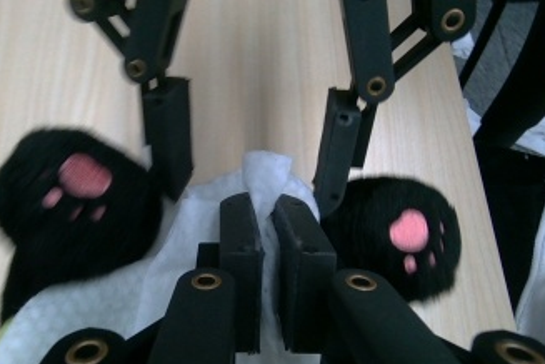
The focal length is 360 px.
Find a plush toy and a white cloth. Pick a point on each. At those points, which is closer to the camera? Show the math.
Plush toy: pixel (390, 227), depth ~ 11.3 cm
White cloth: pixel (72, 308), depth ~ 8.3 cm
Compare the depths: 8.3 < 11.3
Closer: white cloth
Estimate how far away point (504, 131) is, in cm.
41.9
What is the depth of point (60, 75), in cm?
26.9
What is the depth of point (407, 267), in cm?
10.6
